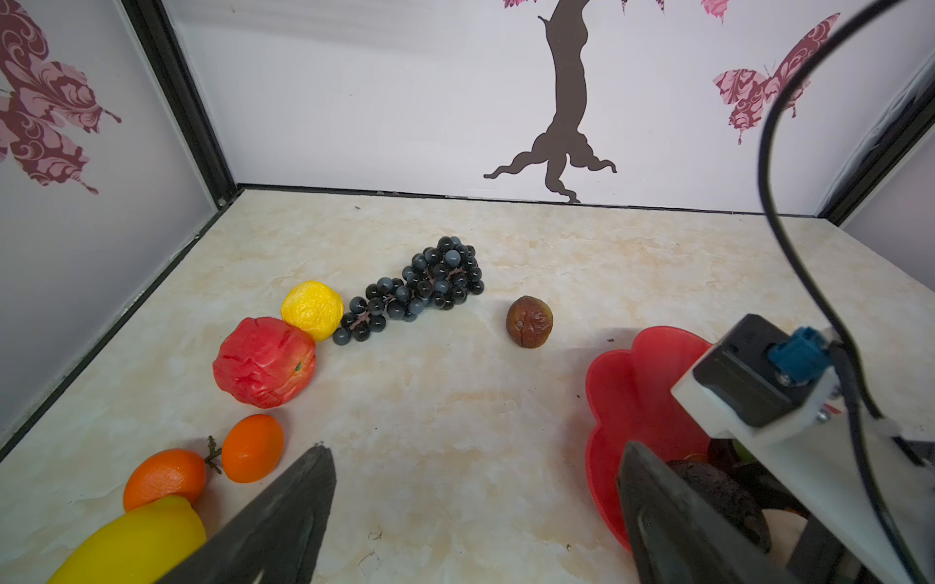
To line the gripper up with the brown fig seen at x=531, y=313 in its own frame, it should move 6.2 centimeters to the right and 9.4 centimeters down.
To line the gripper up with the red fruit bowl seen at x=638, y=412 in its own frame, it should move 15.7 centimeters to the right and 15.6 centimeters down.
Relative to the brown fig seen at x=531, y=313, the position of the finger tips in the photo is lower.
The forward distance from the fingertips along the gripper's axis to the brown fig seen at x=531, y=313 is 22.6 centimeters.
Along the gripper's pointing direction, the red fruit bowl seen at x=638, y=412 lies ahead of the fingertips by 16.0 centimeters.
